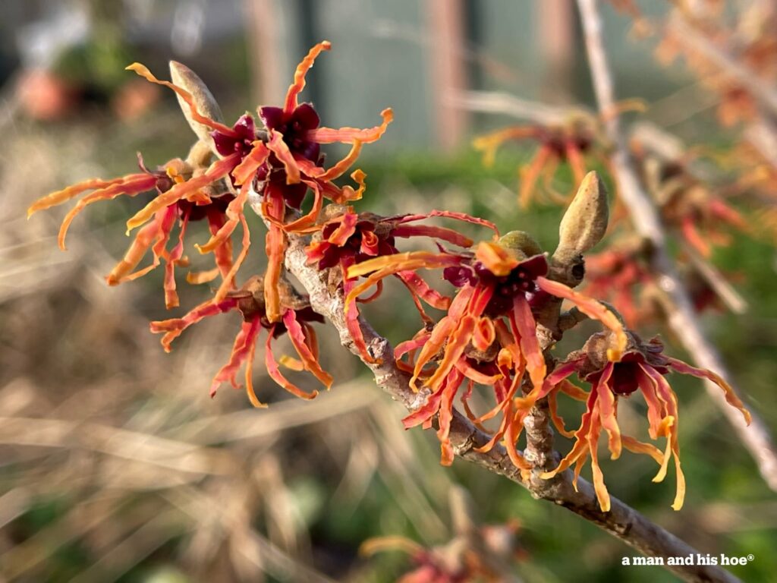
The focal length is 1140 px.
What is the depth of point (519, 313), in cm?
16.4
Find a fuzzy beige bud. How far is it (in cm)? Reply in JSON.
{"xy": [198, 99], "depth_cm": 18.2}
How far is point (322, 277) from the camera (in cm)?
17.4
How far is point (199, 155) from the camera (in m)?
0.19
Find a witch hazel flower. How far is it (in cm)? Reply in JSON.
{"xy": [483, 331], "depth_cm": 16.5}
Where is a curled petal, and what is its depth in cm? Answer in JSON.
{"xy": [671, 434], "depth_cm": 16.1}
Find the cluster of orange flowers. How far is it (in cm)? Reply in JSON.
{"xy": [366, 259], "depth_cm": 17.5}
